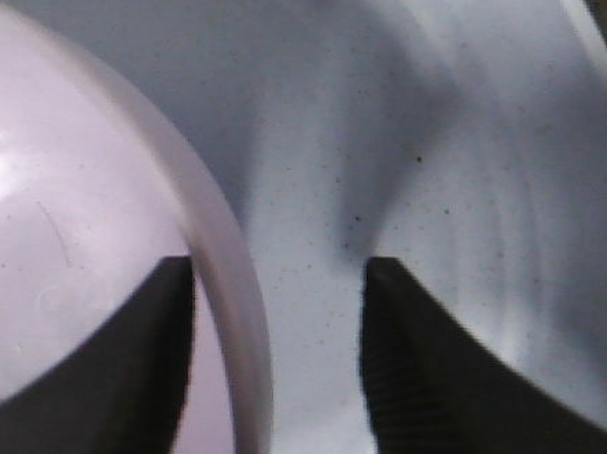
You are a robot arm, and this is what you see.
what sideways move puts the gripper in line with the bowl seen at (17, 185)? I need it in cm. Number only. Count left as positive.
6.1
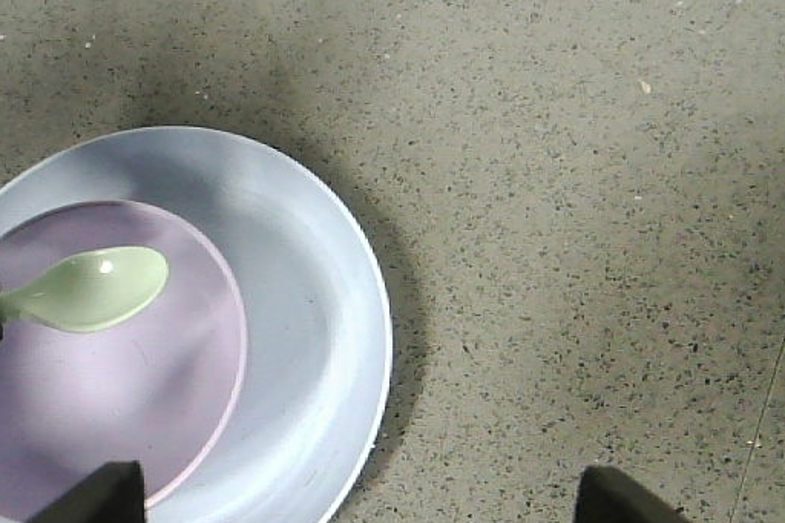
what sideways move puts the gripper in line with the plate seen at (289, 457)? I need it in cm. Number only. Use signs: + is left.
3.3
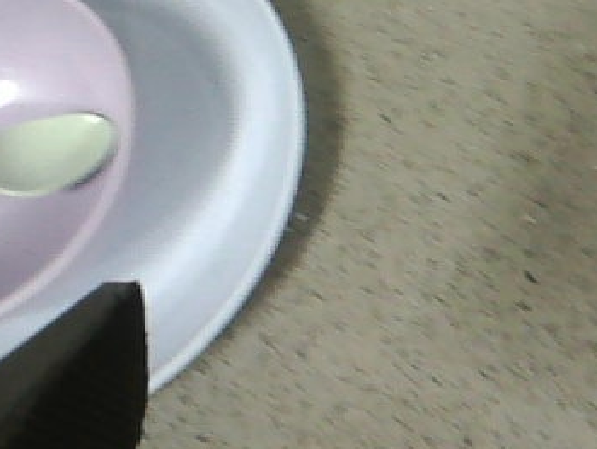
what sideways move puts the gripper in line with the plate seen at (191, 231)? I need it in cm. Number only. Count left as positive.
7.7
